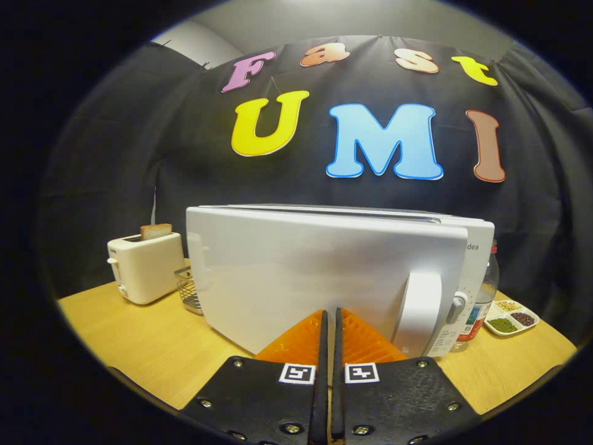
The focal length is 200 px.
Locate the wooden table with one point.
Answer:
(138, 346)

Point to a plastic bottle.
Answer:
(484, 303)

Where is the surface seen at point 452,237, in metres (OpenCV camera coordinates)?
(0.092, 0.009, 0.094)

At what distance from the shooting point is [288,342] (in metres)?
0.090

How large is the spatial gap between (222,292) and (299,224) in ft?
0.488

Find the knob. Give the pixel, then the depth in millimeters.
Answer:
(458, 306), 152 millimeters

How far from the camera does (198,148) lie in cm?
73.9

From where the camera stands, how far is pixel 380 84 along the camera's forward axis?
493 mm

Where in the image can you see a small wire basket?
[189,290]

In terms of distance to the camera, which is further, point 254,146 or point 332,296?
point 254,146

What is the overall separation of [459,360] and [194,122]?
1231 mm

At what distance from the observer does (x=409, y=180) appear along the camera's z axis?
48.8 cm

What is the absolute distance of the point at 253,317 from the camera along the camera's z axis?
0.622 feet

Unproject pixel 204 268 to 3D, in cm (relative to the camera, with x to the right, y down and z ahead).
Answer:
(-11.9, 6.3, 23.1)

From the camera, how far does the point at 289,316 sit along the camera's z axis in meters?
0.159

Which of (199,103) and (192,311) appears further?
(199,103)

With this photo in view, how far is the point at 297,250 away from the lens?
0.476 ft

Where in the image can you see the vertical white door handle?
[422, 309]

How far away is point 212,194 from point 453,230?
77.0cm

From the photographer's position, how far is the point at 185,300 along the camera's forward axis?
1.161ft

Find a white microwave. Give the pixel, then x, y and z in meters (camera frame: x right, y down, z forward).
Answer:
[305, 272], at (0.006, 0.041, 0.144)

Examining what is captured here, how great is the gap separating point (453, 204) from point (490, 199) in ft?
0.487

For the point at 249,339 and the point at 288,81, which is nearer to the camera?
the point at 249,339
